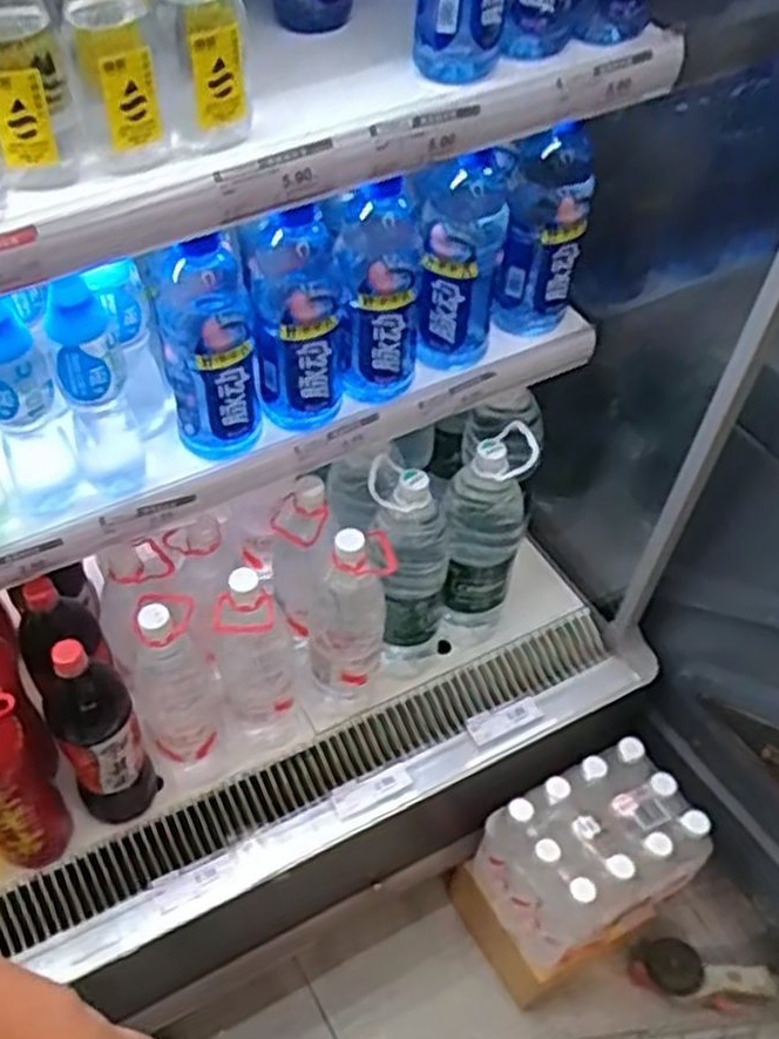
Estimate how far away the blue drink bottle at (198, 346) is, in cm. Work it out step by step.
Endpoints: (189, 239), (230, 458)
Real size ≈ 21.4 cm
Size in pixels = √((230 - 189)² + (458 - 239)²) = 223 px
Focal length ≈ 900 px
Distance = focal length × real size / size in pixels = 900 × 21.4 / 223 = 86.4 cm
